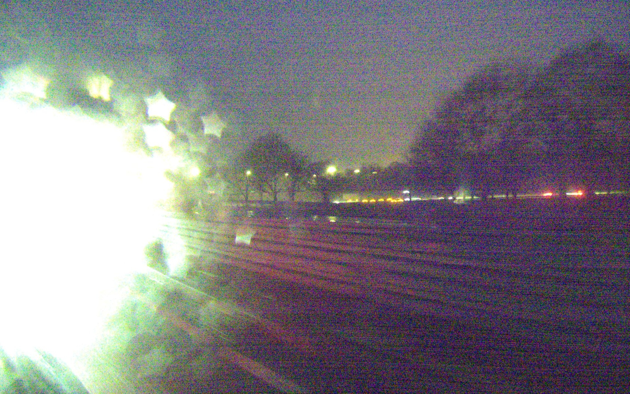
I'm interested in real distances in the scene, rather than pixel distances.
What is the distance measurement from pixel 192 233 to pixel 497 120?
24360mm

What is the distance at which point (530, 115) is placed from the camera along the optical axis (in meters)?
22.4

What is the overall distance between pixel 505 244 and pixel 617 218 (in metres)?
13.7

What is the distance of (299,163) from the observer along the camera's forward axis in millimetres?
64474

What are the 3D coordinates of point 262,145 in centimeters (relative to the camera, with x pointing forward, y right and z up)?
(5644, -817, 848)

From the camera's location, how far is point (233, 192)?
6402 centimetres

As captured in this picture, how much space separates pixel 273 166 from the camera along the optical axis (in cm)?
5869

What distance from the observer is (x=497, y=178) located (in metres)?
23.3

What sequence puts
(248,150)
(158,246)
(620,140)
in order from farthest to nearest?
(248,150) → (620,140) → (158,246)

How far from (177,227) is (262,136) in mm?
50534

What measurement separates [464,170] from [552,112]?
28.4ft

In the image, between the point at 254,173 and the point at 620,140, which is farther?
the point at 254,173

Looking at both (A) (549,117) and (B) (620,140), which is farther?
(A) (549,117)

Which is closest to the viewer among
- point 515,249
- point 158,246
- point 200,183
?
point 515,249

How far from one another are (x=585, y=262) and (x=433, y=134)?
2514 centimetres

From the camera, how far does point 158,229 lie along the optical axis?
284 inches

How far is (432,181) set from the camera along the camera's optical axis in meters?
29.9

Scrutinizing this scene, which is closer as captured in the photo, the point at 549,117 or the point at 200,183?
the point at 549,117

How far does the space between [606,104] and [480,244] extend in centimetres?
2255

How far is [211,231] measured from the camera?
5.43 meters

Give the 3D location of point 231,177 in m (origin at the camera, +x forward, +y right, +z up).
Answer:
(63.48, -15.24, 3.47)

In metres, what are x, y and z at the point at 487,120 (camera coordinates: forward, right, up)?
(22.95, 12.46, 5.15)

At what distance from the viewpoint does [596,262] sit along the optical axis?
2.00 metres
